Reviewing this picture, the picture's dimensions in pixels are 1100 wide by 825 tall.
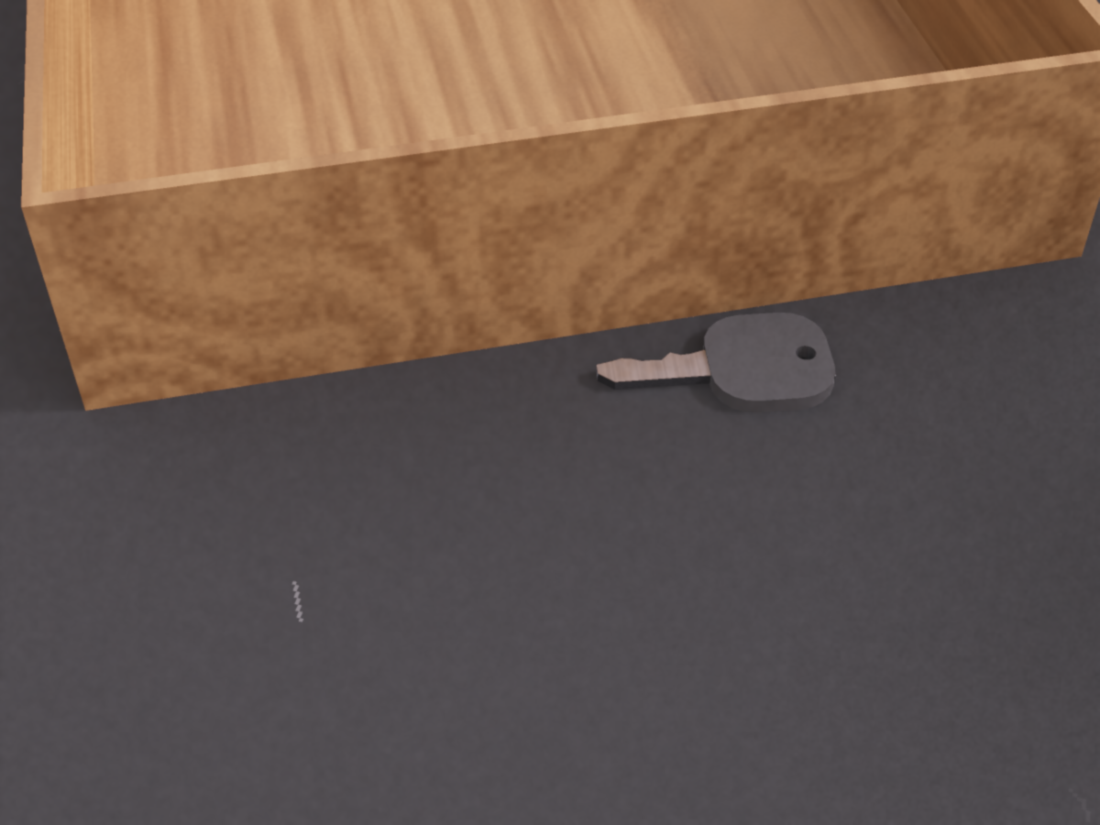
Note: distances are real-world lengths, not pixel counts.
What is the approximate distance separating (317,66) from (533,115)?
56 mm

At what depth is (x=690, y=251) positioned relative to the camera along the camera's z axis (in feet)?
0.99

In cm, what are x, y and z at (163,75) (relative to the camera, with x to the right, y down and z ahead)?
(-9.2, -8.0, 37.2)

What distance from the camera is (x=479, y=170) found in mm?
279

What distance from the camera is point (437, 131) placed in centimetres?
35.6

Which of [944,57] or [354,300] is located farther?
[944,57]

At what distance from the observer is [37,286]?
1.063 ft

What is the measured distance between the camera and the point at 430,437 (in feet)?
0.96

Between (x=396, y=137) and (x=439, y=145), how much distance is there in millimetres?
82

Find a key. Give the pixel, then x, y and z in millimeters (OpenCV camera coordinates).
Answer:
(743, 364), at (37, -9, 302)

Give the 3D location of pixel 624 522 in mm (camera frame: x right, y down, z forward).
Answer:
(13, 20, 278)

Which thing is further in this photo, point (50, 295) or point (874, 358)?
point (874, 358)

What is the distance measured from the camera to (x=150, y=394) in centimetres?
29.9

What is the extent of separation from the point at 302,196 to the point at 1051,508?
0.474 ft

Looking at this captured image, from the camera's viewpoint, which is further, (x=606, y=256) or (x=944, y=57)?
(x=944, y=57)

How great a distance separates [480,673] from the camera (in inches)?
10.08

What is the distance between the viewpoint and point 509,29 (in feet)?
1.26

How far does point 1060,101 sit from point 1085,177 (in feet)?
0.07
